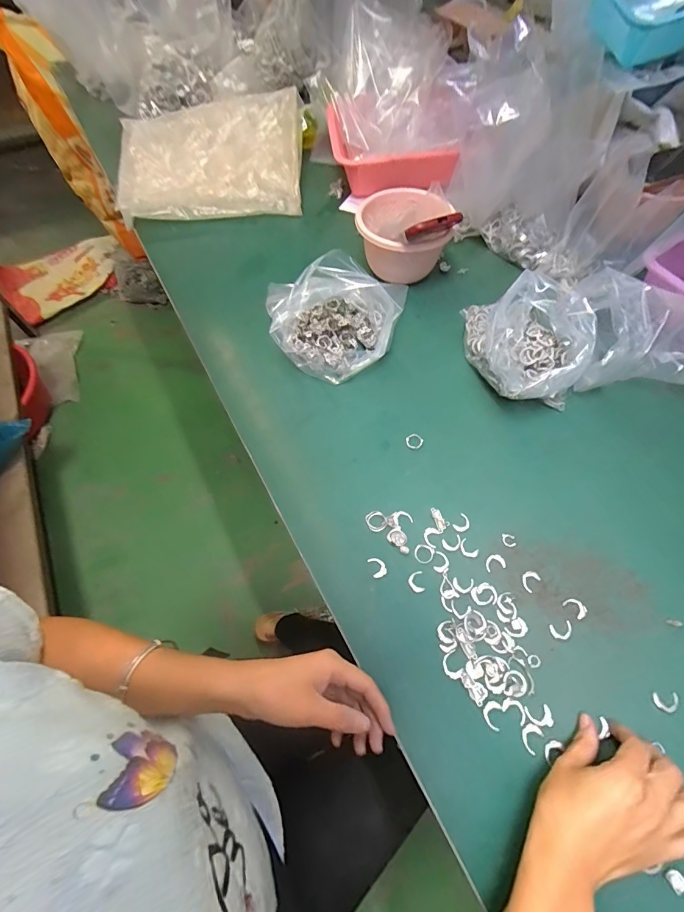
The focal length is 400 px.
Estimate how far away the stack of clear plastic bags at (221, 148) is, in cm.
72.6
